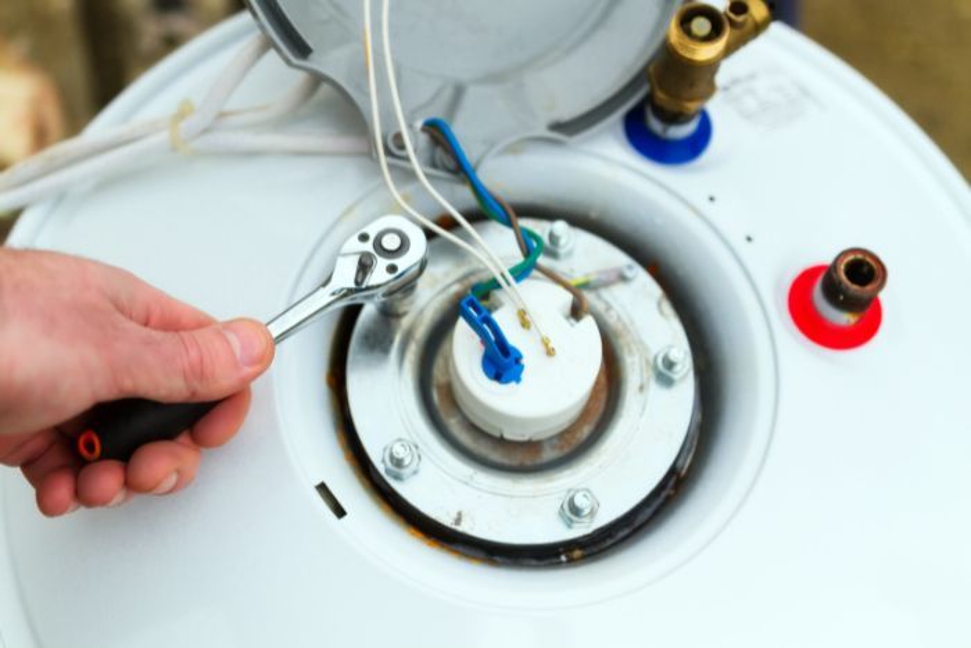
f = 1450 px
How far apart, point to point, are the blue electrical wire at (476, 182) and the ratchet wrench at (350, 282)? Roughly 7.1 cm.
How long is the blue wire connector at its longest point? I'd guess 3.8 cm.
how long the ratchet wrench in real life About 15.8 cm, I think.
